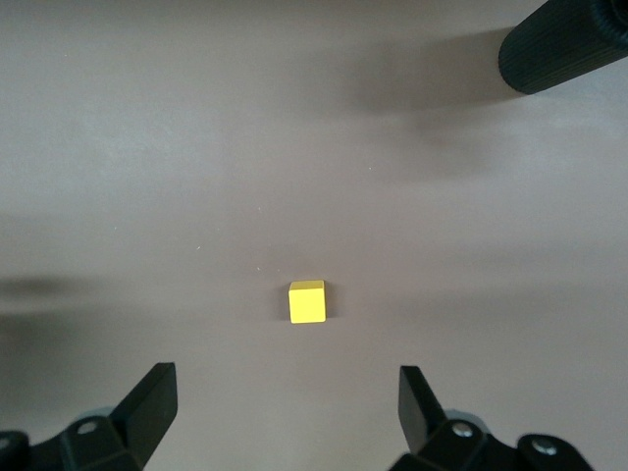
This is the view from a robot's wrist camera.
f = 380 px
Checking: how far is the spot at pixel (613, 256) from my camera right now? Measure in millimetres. 558 mm
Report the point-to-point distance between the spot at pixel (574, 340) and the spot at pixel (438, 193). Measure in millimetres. 314 mm
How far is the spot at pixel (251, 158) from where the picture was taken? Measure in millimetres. 553 mm
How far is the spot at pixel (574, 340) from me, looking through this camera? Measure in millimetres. 580 mm
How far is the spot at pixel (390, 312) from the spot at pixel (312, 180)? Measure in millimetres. 233 mm
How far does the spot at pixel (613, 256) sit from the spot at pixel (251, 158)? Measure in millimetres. 554 mm
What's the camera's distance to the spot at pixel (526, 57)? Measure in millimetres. 445 mm
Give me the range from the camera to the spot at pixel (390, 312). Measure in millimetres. 583 mm
